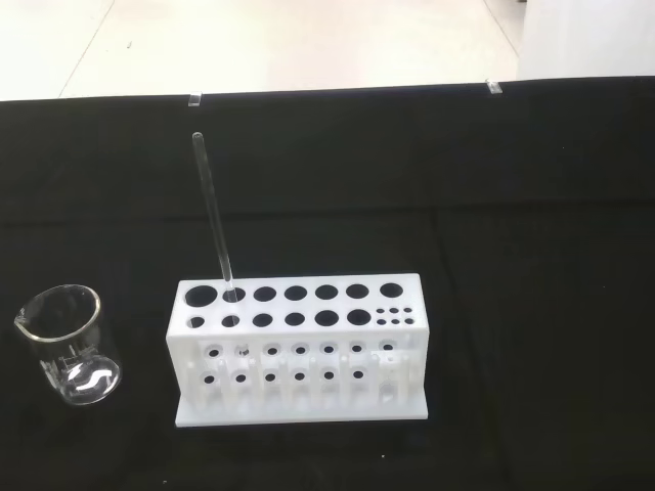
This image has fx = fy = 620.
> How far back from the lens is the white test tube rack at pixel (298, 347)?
roughly 55.4 cm
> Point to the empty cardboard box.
empty cardboard box not found
